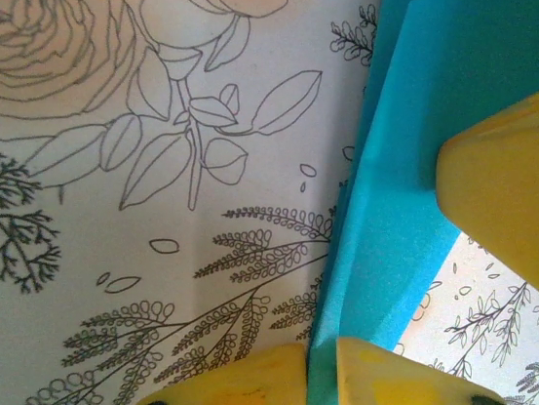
**left/right + up/down from the gripper axis to the large rose at 68,47
[inches] Leave out the unit. Positive means right and up.**
[-1.7, 2.8]

**Estimate how much forward motion is left before the fingertips draw level with the turquoise paper at 480,46. [inches] Leave out the unit.**
1.5

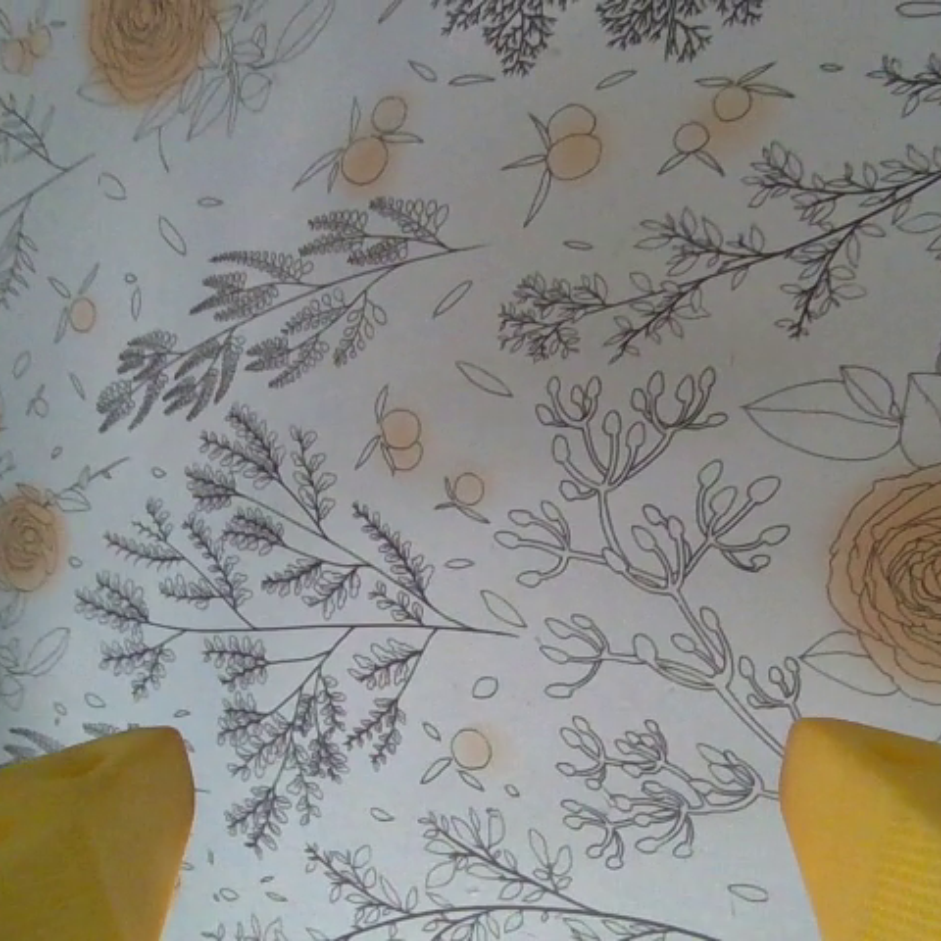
**left/right + up/down from the gripper axis to the floral table cover at 469,410
[inches] Leave out the unit. Count right and up as positive.**
[-0.1, 0.6]

**Estimate how much forward motion is left before the fingertips draw level with the floral table cover at 469,410. [inches] Leave out the unit.**
3.2

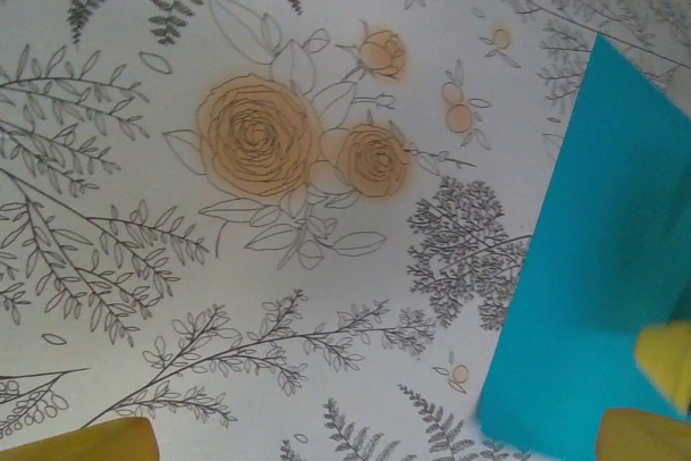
**left/right + up/down from the gripper axis to the paper at 631,218
[inches] Leave out the unit. Positive means right and up.**
[5.1, 0.0]

**Estimate how much forward motion is left before the fingertips draw level with the floral table cover at 270,203. [inches] Leave out the unit.**
2.8

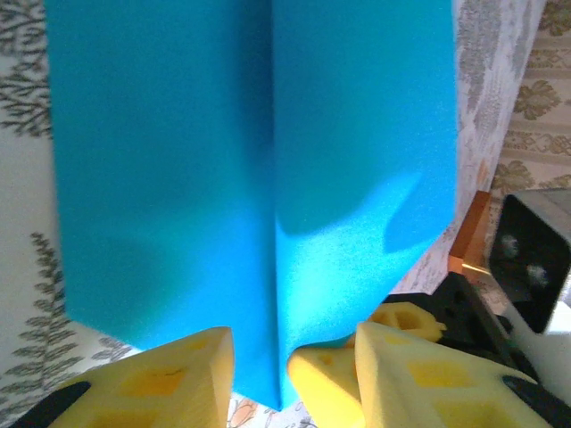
**left/right + up/down from the gripper axis to the turquoise paper sheet at 256,149
[inches] Leave out the unit. Count right and up as positive.**
[-0.5, 1.7]

**Estimate how much forward motion is left before the fingertips draw level with the turquoise paper sheet at 256,149. [inches] Leave out the unit.**
1.5

